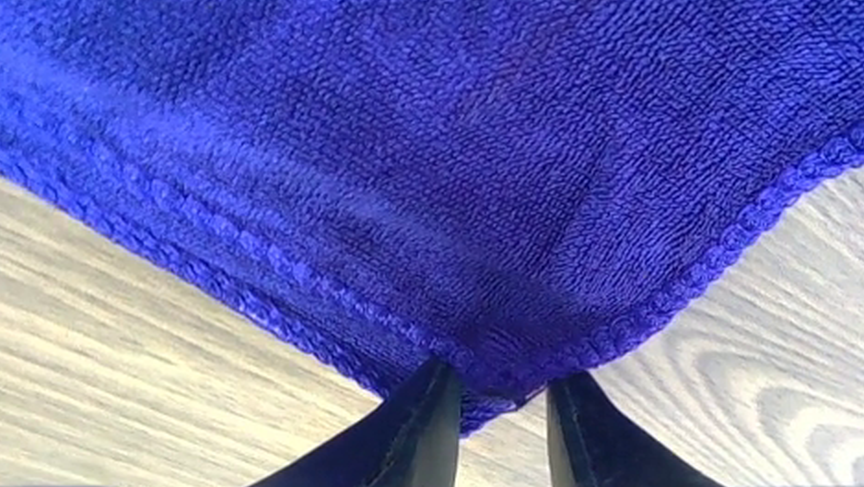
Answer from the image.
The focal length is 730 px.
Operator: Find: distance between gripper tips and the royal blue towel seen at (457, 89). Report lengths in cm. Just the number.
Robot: 6
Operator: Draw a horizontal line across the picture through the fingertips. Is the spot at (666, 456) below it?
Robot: yes
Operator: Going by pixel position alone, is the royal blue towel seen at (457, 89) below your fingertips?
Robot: no
